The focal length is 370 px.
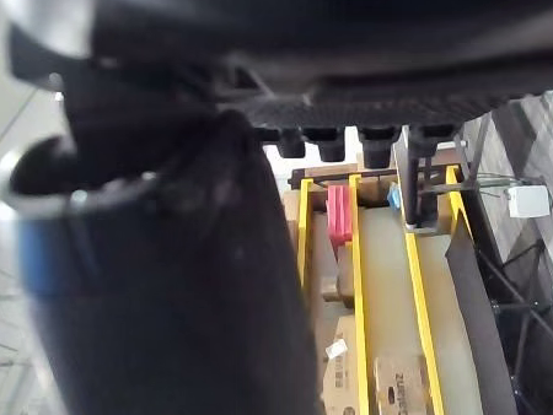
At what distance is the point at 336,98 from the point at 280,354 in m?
0.046

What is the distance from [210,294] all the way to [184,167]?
0.062ft

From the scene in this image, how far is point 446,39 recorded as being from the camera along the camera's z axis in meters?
0.047

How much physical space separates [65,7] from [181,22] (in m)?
0.015

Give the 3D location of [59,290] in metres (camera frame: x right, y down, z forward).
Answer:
(-0.028, 0.011, 0.052)

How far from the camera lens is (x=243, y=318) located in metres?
0.061

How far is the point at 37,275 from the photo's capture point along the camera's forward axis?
52 millimetres

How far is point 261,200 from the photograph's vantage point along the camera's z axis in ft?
0.203

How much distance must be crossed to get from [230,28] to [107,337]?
0.145 ft

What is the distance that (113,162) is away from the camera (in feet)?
0.181

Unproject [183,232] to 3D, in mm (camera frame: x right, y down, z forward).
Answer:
(-12, 3, 52)

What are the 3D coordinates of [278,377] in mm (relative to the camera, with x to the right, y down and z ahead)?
(1, 30, 68)

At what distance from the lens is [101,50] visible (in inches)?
2.08

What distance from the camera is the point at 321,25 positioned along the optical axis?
0.049 meters

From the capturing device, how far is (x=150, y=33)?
0.051m

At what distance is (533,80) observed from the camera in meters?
0.055

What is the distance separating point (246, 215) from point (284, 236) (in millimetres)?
13
